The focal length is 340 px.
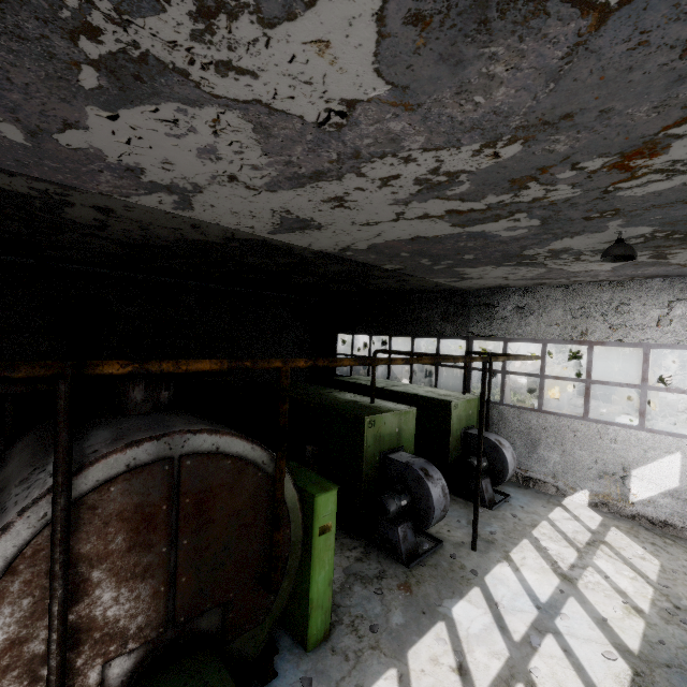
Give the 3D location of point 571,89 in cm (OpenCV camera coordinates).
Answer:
(179, -200, 270)

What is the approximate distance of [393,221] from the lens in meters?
5.97

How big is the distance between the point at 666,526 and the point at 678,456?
1961 mm

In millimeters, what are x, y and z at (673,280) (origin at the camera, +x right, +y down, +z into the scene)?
(8941, -1701, 9305)

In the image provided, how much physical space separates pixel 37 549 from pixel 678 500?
13357 mm

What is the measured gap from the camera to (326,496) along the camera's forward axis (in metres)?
5.37

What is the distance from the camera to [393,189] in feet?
15.3

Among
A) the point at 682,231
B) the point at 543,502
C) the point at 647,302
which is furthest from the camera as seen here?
the point at 543,502

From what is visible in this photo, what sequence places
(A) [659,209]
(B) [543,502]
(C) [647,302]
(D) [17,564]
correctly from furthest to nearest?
1. (B) [543,502]
2. (C) [647,302]
3. (A) [659,209]
4. (D) [17,564]

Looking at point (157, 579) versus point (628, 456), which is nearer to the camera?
point (157, 579)

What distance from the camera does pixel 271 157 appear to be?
3.98m

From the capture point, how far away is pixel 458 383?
31.1 m

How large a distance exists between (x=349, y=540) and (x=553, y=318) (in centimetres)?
936

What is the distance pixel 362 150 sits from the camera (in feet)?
12.3

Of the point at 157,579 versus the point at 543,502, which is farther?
the point at 543,502

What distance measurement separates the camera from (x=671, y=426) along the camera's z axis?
2291 cm

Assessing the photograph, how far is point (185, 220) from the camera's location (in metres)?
6.49

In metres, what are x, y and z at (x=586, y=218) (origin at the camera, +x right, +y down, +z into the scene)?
(3.81, -1.96, 5.38)

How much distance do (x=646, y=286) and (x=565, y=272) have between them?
2.60 meters

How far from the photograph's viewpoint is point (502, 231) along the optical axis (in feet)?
20.3

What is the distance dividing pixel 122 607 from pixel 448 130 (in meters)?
5.73

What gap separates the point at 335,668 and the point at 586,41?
24.7 feet

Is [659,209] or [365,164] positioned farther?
[659,209]
